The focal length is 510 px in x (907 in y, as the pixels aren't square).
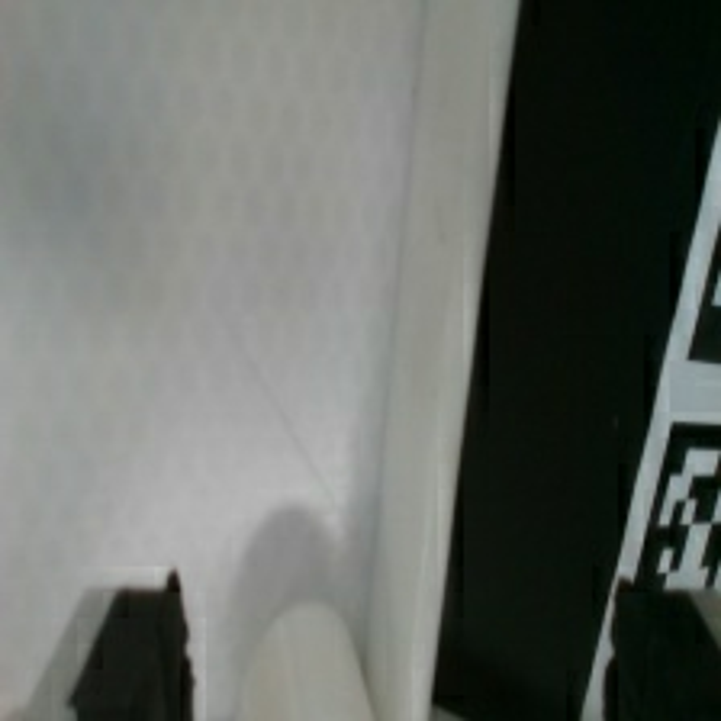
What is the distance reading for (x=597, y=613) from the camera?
191 millimetres

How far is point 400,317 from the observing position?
12.7 cm

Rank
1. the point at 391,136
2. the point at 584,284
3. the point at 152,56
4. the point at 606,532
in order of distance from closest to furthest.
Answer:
the point at 152,56 → the point at 391,136 → the point at 584,284 → the point at 606,532

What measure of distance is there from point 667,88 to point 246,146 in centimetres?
12.3

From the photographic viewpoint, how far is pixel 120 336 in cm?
10.7

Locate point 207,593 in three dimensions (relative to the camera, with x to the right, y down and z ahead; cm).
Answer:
(-3.9, 3.4, 12.7)

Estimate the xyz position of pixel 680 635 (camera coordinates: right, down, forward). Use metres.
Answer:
(0.045, 0.022, 0.072)

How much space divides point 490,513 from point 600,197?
2.46 inches

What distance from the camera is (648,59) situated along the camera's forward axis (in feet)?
0.476

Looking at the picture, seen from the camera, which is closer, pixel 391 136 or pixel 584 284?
pixel 391 136

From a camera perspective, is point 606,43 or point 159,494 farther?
point 606,43

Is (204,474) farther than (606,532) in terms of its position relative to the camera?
No

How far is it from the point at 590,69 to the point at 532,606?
0.101m

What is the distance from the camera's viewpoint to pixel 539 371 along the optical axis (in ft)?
0.510

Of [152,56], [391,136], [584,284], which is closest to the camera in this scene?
[152,56]

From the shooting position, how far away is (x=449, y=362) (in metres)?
0.111

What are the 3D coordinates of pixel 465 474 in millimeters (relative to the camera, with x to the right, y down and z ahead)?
(30, 20, 154)

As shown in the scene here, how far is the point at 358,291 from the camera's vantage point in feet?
0.408

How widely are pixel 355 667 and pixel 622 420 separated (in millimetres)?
104

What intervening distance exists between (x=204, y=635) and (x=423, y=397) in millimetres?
65

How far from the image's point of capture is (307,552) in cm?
13.5

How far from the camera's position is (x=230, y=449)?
0.121 metres

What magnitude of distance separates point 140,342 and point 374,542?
0.068 m
